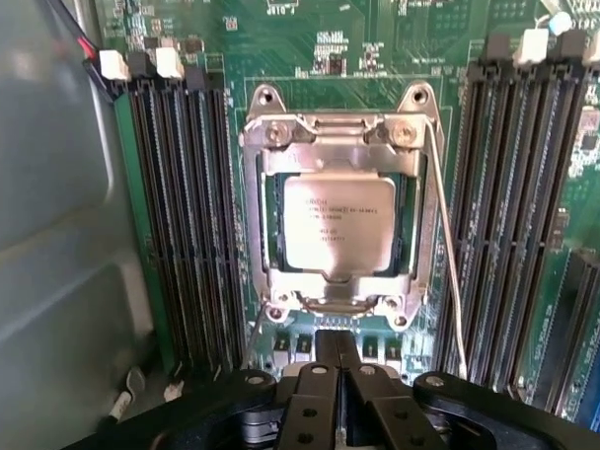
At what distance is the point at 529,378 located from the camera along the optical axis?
0.172 metres

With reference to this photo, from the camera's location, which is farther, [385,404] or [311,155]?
[311,155]

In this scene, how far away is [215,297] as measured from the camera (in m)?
0.177

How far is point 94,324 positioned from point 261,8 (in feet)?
0.451

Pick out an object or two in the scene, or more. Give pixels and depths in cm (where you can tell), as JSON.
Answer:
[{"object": "thin wire lever", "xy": [448, 235]}, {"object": "socket", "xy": [268, 287], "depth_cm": 17.2}, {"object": "cpu", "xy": [338, 223], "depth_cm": 15.2}, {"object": "board", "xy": [324, 49], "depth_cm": 13.8}]

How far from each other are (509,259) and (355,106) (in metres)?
0.085

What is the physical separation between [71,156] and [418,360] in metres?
0.167

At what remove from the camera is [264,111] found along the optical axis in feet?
0.484

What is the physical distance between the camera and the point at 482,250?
0.499ft

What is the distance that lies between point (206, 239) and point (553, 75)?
5.45 inches

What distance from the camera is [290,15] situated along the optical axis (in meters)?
0.136

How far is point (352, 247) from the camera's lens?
15.5 centimetres

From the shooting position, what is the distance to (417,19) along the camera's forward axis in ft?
0.428

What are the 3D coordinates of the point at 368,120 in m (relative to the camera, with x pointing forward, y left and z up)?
(0.140, -0.025, 0.037)

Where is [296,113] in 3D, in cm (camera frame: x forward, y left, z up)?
(14.4, 0.1, 4.1)

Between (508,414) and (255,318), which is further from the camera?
(255,318)

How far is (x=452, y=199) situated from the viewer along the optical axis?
0.485 feet

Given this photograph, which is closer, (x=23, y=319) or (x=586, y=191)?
(x=23, y=319)
